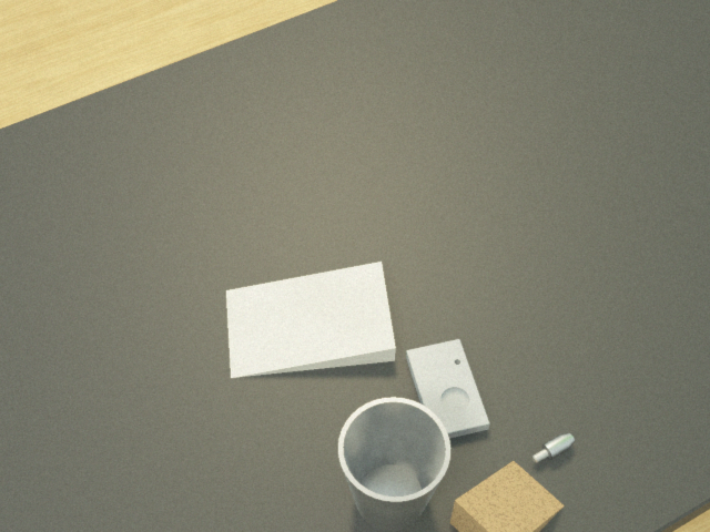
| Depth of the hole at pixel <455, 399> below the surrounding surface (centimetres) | 0.4 |
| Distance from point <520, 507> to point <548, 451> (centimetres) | 5.0 |
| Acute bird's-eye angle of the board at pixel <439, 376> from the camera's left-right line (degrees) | 76 |
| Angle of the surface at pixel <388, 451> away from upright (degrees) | 8 |
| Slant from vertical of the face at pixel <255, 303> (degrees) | 81 |
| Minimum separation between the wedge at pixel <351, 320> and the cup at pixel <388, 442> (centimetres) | 7.6 |
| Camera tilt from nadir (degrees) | 34 |
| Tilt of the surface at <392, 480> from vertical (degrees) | 90 |
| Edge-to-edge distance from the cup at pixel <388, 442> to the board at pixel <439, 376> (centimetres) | 2.4 |
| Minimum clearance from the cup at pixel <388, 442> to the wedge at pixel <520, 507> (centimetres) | 1.4 |
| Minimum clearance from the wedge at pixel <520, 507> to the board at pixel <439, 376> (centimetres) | 2.8 |
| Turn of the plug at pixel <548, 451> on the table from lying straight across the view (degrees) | 31 |
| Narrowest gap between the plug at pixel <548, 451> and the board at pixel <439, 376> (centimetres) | 3.6 |
